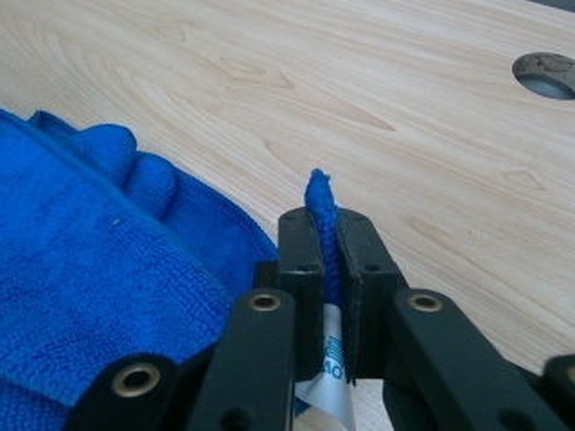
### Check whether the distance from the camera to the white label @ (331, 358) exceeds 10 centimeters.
No

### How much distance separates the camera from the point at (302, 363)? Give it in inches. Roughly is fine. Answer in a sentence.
The z-distance from the camera to the point at (302, 363) is 3 inches.

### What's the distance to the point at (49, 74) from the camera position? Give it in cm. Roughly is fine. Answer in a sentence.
Looking through the camera, the point at (49, 74) is about 27 centimeters away.

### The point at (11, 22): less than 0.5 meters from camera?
Yes

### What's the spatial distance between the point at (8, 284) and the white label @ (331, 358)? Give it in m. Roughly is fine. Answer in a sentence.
In the real scene, the point at (8, 284) and the white label @ (331, 358) are separated by 0.12 meters, point to point.

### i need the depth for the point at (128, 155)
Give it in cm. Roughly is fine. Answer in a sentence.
The point at (128, 155) lies at roughly 19 centimeters from the camera.

